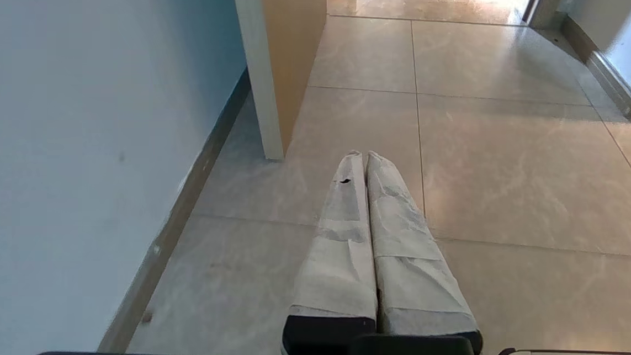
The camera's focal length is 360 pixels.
distant one of the spot at column 246, row 38, the spot at column 404, row 117: the spot at column 404, row 117
depth to the spot at column 114, row 76: 0.637 m
depth at the spot at column 440, row 22: 1.700 m
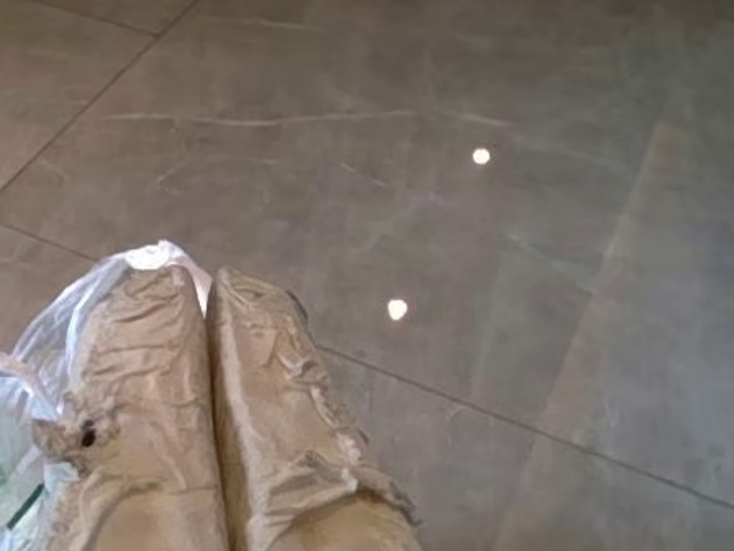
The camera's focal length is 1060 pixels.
distant one of the spot at column 513, row 479, the spot at column 697, row 13: the spot at column 697, row 13
depth to the spot at column 659, row 132: 1.394 m
depth at the spot at column 81, row 68: 1.332 m
